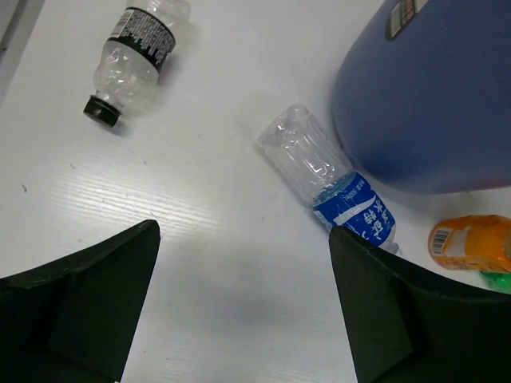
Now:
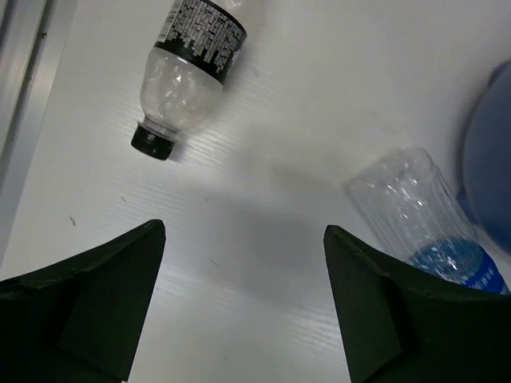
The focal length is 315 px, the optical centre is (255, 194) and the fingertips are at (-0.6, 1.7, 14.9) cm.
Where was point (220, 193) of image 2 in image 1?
[156, 158]
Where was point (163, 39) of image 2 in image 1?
[117, 35]
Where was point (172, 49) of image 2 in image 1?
[125, 41]
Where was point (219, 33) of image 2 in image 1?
[159, 37]
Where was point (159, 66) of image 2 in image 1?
[114, 52]
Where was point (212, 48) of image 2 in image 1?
[154, 46]
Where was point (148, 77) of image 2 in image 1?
[104, 59]
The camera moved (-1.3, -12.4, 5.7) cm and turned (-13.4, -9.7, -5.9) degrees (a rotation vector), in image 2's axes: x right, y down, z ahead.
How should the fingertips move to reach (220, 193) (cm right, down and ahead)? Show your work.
Match in image 1: (156, 158)
Lens distortion: small
Without the rotation = (156, 158) rotated by (13.4, 9.7, 5.9) degrees = (216, 75)
Parallax in y = 75 - 193 = -118 px
Pixels from centre = 75 - 194 = -119 px
Depth = (focal length * move down - pixels from centre * move ahead) / parallax = (315 * (-12.4) - (-119) * 5.7) / (-118) = (-3906 - (-678.3)) / (-118) = -3227.7 / (-118) = 27.4 cm
Right of the camera = (x - centre x) * depth / focal length = (220 - 255) * 27.4 / 315 = -3.0 cm
Down from the camera = (y - centre y) * depth / focal length = (193 - 194) * 27.4 / 315 = -0.1 cm
From the fingertips = (right, down, depth) - fingertips = (-3.0, -0.1, 27.4) - (-0.6, 1.7, 14.9) = (-2.4, -1.8, 12.5) cm
Between the fingers? no
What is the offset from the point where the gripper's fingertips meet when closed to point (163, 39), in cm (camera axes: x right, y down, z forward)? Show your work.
Match in image 1: (117, 35)
Lens distortion: small
Without the rotation = (117, 35) rotated by (13.4, 9.7, 5.9) degrees = (182, -71)
Parallax in y = -71 - 39 = -110 px
Pixels from centre = -71 - 194 = -265 px
Depth = (focal length * move down - pixels from centre * move ahead) / parallax = (315 * (-12.4) - (-265) * 5.7) / (-110) = (-3906 - (-1510.5)) / (-110) = -2395.5 / (-110) = 21.8 cm
Right of the camera ≈ -6.5 cm
Down from the camera ≈ -10.9 cm
From the fingertips = (right, down, depth) - fingertips = (-6.5, -10.9, 21.8) - (-0.6, 1.7, 14.9) = (-5.9, -12.6, 6.9) cm
Between the fingers? no
